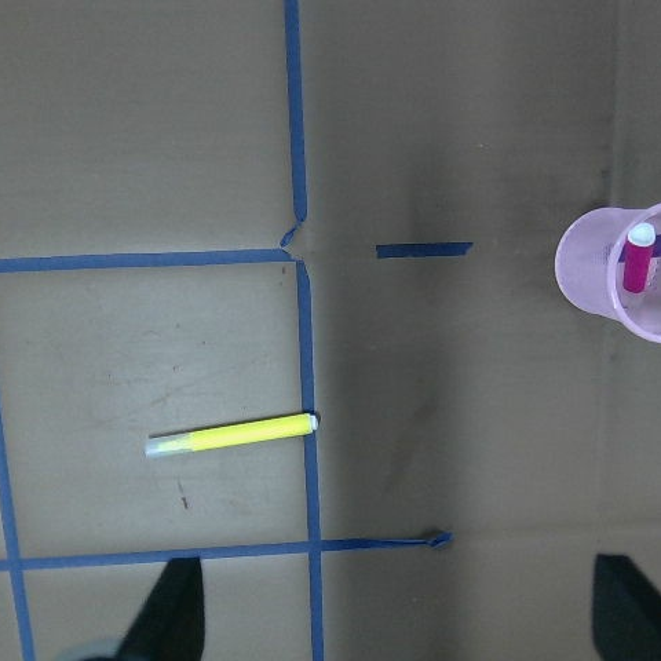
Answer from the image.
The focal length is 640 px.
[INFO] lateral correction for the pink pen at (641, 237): right
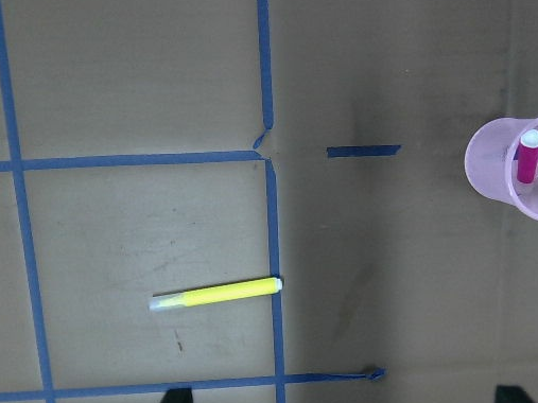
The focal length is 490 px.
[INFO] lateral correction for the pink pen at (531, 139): right
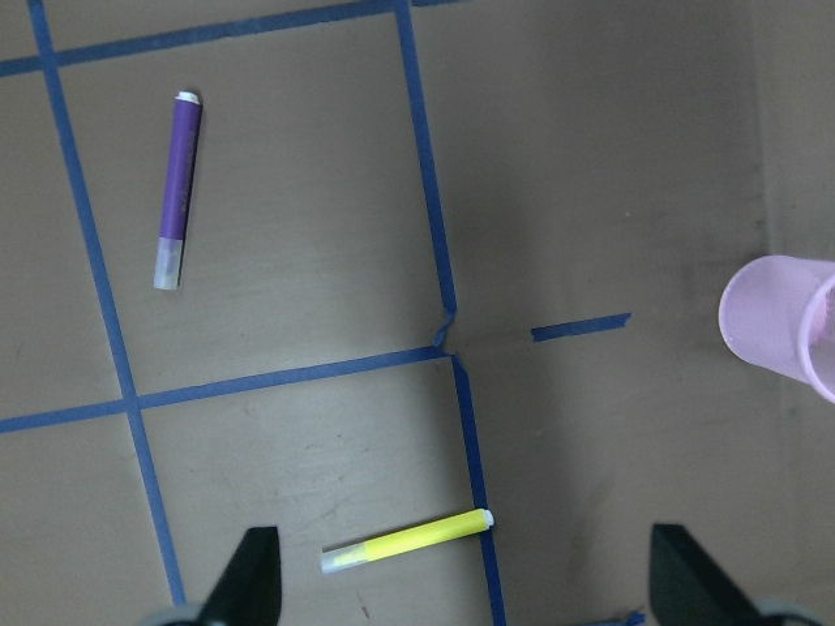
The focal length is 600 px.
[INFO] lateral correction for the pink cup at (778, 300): right
